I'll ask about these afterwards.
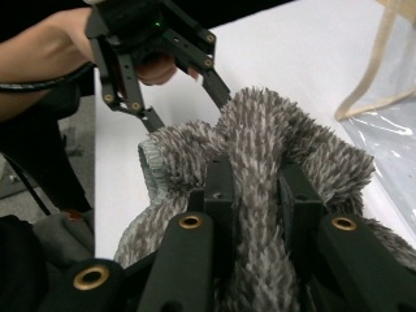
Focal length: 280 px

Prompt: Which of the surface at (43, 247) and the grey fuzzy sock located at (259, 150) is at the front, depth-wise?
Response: the grey fuzzy sock located at (259, 150)

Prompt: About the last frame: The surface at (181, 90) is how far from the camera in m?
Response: about 0.431 m

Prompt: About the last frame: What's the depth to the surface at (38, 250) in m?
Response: about 0.356 m

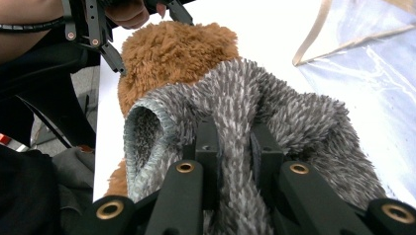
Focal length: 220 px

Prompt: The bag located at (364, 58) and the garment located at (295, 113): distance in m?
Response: about 0.268 m

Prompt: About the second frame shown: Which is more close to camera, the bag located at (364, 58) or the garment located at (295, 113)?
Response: the garment

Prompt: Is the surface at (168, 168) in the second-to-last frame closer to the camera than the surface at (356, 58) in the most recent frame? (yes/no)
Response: yes

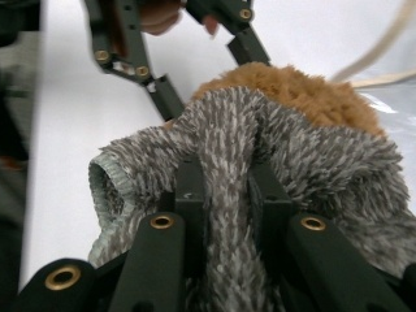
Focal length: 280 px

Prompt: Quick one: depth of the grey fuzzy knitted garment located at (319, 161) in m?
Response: about 0.098 m

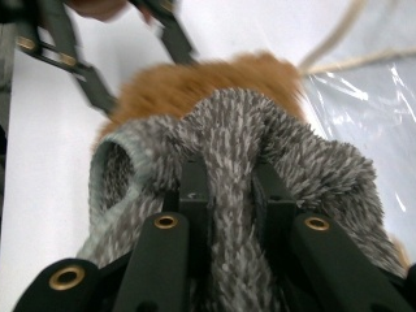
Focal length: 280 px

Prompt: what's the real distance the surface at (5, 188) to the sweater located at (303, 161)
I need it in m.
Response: about 0.258 m

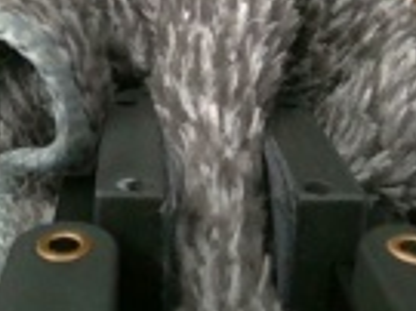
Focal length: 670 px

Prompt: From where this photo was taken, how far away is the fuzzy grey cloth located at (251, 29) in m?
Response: about 0.094 m

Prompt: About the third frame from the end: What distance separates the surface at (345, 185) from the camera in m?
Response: about 0.099 m

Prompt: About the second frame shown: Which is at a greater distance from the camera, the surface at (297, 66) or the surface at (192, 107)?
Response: the surface at (297, 66)

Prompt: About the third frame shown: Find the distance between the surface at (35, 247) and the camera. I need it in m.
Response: about 0.217 m

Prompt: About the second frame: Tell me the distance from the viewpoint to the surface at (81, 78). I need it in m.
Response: about 1.648 m

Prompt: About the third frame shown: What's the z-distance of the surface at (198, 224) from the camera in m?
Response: about 0.075 m

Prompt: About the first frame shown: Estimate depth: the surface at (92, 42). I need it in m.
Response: about 0.228 m

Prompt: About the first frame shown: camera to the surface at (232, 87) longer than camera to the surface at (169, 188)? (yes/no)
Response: yes

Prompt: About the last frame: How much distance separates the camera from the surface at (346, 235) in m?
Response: about 0.076 m

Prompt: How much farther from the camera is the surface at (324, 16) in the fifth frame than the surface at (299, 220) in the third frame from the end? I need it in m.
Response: 0.036 m

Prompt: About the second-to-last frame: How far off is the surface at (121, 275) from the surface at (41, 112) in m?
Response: about 0.277 m

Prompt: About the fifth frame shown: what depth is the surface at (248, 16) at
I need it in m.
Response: about 0.094 m

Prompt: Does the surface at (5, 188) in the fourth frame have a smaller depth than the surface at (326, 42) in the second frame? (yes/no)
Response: yes

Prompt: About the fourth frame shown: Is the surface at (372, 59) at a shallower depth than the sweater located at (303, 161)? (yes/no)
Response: no

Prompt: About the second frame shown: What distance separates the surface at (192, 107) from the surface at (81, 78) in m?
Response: about 1.843 m

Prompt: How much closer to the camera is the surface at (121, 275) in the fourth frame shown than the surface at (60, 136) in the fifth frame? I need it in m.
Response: 0.022 m

